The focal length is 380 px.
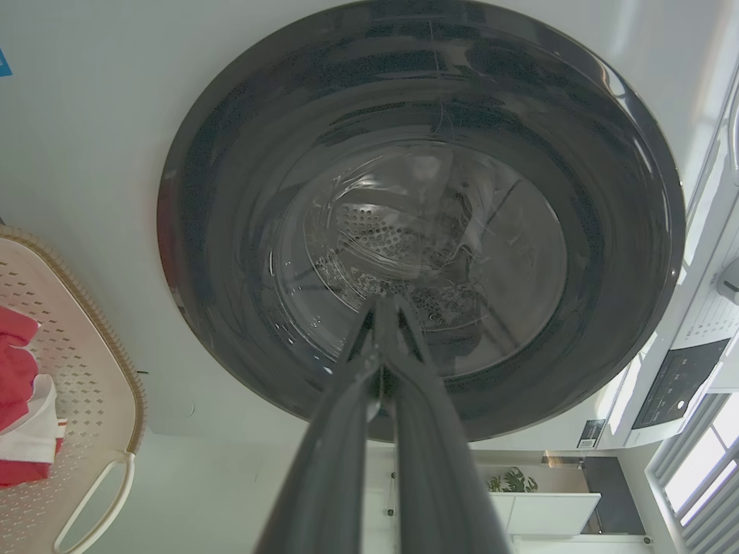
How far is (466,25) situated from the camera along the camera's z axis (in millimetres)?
251

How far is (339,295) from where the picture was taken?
455 millimetres

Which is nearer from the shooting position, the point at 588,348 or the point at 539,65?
the point at 539,65

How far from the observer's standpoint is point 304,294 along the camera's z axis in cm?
43.4

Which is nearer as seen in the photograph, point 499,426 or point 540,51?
point 540,51

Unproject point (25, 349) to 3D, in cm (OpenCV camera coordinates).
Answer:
(-36.1, 7.6, 38.4)

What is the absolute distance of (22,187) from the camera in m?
0.376

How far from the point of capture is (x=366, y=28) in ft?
0.852

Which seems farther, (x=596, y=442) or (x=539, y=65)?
(x=596, y=442)

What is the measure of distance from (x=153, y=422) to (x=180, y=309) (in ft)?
0.985

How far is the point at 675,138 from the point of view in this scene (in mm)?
285

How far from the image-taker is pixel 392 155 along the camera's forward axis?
1.102 feet

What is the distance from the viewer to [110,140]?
1.112ft

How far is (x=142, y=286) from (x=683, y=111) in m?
0.534

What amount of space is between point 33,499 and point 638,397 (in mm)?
697

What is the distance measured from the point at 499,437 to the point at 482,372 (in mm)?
113

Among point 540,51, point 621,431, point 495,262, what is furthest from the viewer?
point 621,431

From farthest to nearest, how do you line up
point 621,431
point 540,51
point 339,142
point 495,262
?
point 621,431, point 495,262, point 339,142, point 540,51

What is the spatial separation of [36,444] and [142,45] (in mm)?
409

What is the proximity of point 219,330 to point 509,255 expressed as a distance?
1.053 feet

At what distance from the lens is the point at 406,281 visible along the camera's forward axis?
1.439 feet

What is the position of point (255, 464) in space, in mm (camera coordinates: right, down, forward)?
(-349, 574, 1120)

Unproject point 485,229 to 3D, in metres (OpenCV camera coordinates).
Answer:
(0.117, -0.047, 0.377)
